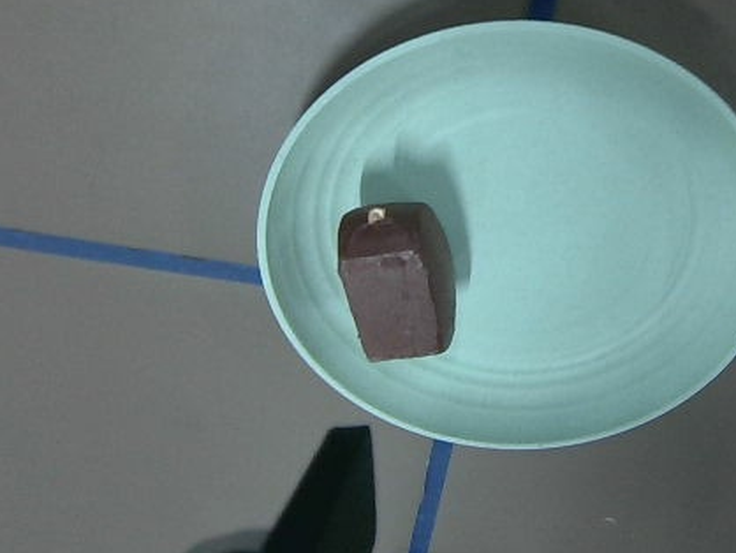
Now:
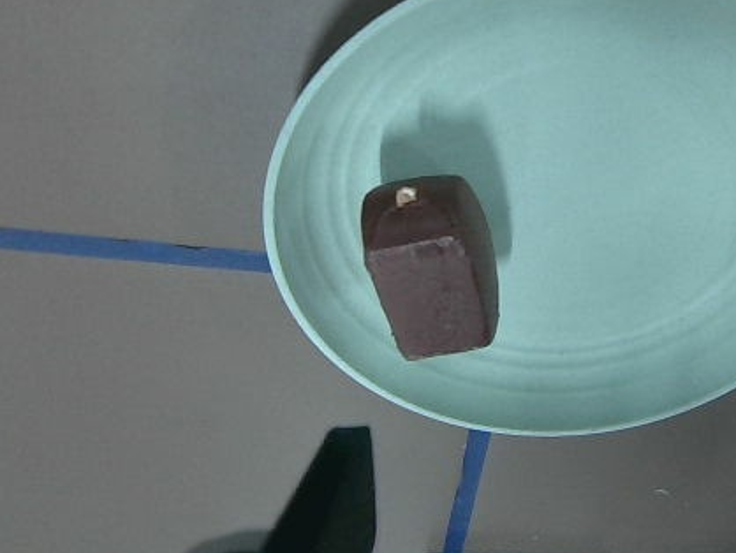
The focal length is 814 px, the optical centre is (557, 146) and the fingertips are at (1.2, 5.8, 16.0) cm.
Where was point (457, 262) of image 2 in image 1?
[416, 273]
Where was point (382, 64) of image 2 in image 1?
[366, 104]
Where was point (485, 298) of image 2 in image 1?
[440, 309]
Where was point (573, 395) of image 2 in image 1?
[525, 413]
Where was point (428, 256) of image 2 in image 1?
[392, 267]
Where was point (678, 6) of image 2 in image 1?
[612, 69]
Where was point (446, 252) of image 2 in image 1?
[407, 264]
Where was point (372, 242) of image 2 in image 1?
[345, 252]
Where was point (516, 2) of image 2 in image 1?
[479, 59]
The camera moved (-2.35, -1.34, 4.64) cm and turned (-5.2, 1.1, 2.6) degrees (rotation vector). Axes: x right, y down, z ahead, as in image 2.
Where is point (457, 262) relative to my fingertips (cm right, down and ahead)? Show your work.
In image 1: (416, 273)
Lens distortion: small
Without the rotation = (416, 273) rotated by (5.2, -1.1, -2.6) degrees = (406, 205)
Disparity in y = 205 - 262 = -57 px
Pixels from centre = 205 - 146 = 59 px
Depth = (focal length * move down - pixels from centre * move ahead) / disparity = (814 * (-1.34) - 59 * 4.64) / (-57) = (-1090.76 - 273.76) / (-57) = -1364.52 / (-57) = 23.9 cm
Right of the camera = (x - centre x) * depth / focal length = (457 - 557) * 23.9 / 814 = -2.9 cm
Down from the camera = (y - centre y) * depth / focal length = (262 - 146) * 23.9 / 814 = 3.4 cm
From the fingertips = (right, down, depth) - fingertips = (-2.9, 3.4, 23.9) - (1.2, 5.8, 16.0) = (-4.1, -2.4, 7.9) cm
Between the fingers? no
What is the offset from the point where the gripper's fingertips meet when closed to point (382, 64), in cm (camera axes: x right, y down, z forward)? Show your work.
In image 1: (366, 104)
Lens distortion: small
Without the rotation = (366, 104) rotated by (5.2, -1.1, -2.6) degrees = (344, 38)
Disparity in x = 344 - 382 = -38 px
Pixels from centre = 344 - 557 = -213 px
Depth = (focal length * move right - pixels from centre * move ahead) / disparity = (814 * (-2.35) - (-213) * 4.64) / (-38) = (-1912.9 - (-988.32)) / (-38) = -924.58 / (-38) = 24.3 cm
Right of the camera = (x - centre x) * depth / focal length = (382 - 557) * 24.3 / 814 = -5.2 cm
Down from the camera = (y - centre y) * depth / focal length = (64 - 146) * 24.3 / 814 = -2.4 cm
From the fingertips = (right, down, depth) - fingertips = (-5.2, -2.4, 24.3) - (1.2, 5.8, 16.0) = (-6.4, -8.2, 8.3) cm
Between the fingers? no
